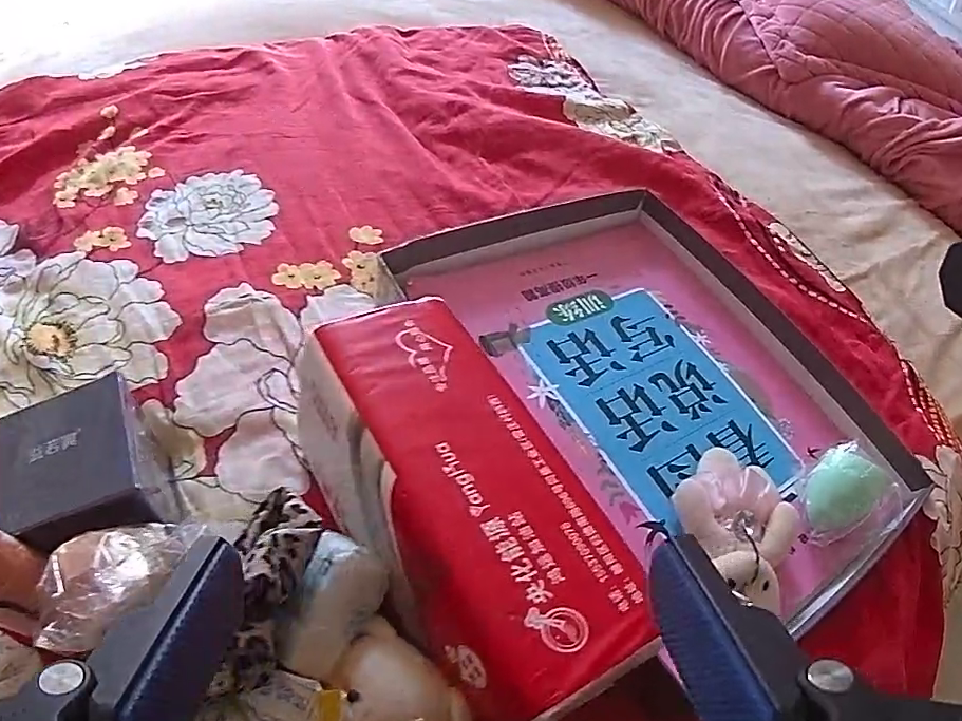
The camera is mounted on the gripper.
1. Locate a shallow tray and estimate the distance from the camera (centimetres). If something is missing from the image, reply "n/a".
(x=627, y=210), 47.3 centimetres
2. Locate the leopard-print cloth and estimate the distance from the camera (centimetres). If something is missing from the image, reply "n/a".
(x=274, y=553), 20.8 centimetres
3. Locate the green puff and estimate the distance from the camera (centimetres). If something is missing from the image, reply "n/a".
(x=844, y=490), 30.0 centimetres
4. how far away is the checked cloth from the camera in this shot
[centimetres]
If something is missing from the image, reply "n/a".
n/a
5. What distance separates the red floral cloth at (x=247, y=141) from the camera? [centimetres]
If something is missing from the image, reply "n/a".
51.4
